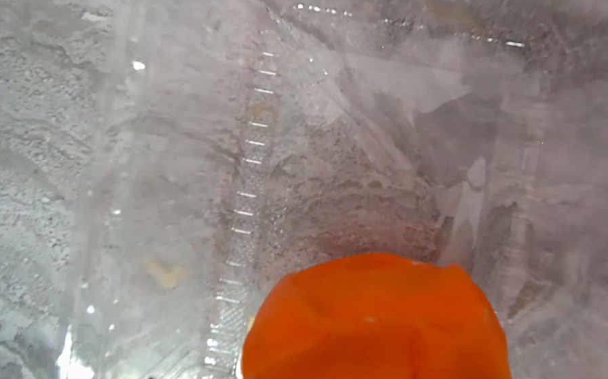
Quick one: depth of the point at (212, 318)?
about 6.6 inches
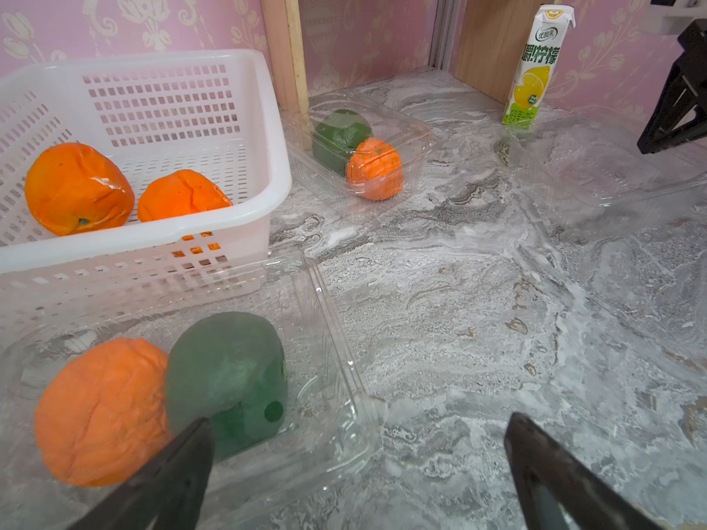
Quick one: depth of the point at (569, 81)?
about 21.9 inches
